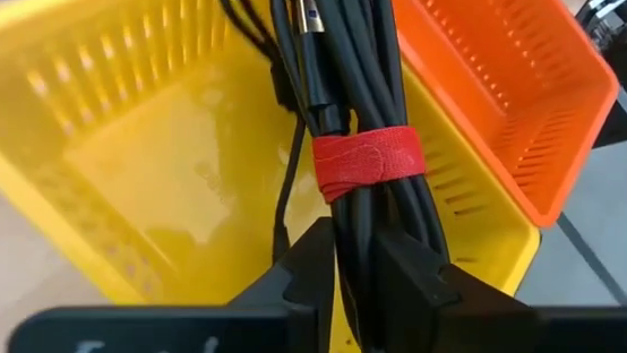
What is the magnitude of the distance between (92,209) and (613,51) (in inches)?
22.37

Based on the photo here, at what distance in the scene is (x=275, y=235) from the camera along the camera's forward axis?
0.519 ft

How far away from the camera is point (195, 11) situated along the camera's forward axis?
130mm

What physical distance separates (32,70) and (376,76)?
92 millimetres

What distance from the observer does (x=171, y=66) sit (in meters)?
0.146

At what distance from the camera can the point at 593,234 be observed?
1588 millimetres

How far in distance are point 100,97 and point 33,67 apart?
31mm

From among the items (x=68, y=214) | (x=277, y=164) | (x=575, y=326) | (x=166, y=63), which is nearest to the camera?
(x=575, y=326)

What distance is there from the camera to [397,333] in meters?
0.078

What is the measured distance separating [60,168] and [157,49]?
0.053 m

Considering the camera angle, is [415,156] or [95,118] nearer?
[415,156]

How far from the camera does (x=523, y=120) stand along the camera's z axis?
0.690ft

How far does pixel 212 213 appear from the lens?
6.02 inches

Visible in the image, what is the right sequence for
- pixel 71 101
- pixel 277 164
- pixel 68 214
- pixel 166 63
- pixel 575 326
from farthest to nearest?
pixel 277 164 → pixel 166 63 → pixel 71 101 → pixel 68 214 → pixel 575 326

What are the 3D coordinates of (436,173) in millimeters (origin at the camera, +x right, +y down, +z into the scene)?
(49, -1, 145)

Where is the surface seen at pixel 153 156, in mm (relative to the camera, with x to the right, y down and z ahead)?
(-64, -8, 148)

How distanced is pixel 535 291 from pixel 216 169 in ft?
5.108

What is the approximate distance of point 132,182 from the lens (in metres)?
0.143

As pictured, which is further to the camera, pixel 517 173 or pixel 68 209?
pixel 517 173

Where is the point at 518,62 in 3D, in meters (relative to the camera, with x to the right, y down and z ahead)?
(0.119, -0.066, 0.208)

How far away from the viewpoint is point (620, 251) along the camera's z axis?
5.404ft

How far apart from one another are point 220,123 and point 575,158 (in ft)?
0.506

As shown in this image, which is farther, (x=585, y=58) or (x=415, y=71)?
(x=585, y=58)
